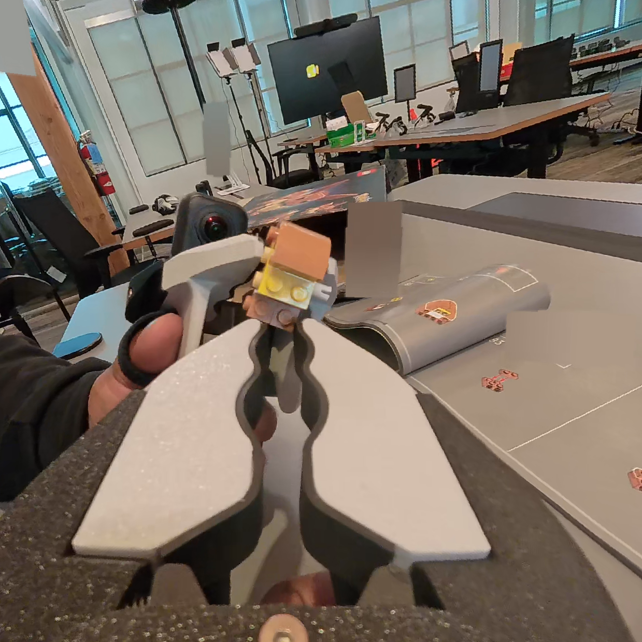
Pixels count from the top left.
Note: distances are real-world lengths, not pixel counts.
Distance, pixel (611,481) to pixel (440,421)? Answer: 16.6 centimetres
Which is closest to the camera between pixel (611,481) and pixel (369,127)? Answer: Pixel (611,481)
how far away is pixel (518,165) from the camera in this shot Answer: 267.7 centimetres
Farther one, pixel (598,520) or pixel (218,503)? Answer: Pixel (598,520)
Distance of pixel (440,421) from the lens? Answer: 9.0 centimetres
